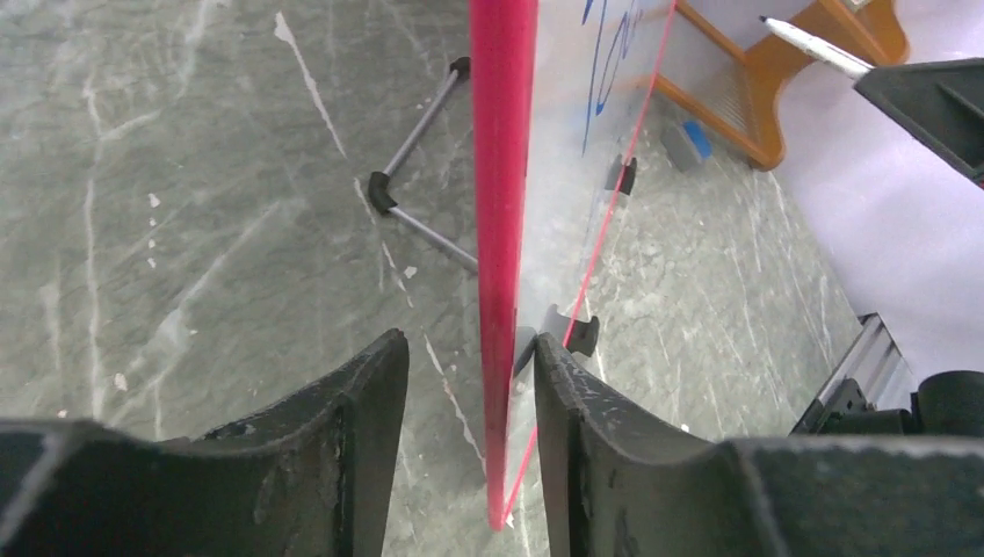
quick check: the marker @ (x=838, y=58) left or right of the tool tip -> Right, I think.
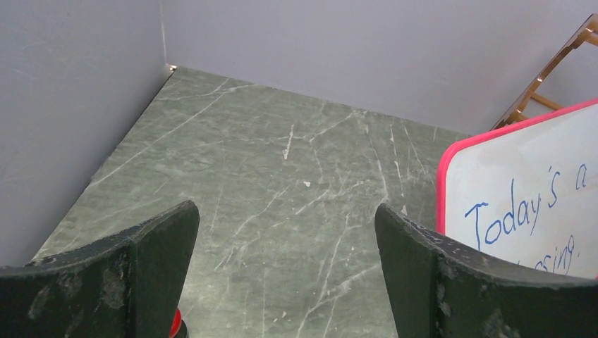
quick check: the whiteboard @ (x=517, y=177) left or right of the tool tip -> Right, I think.
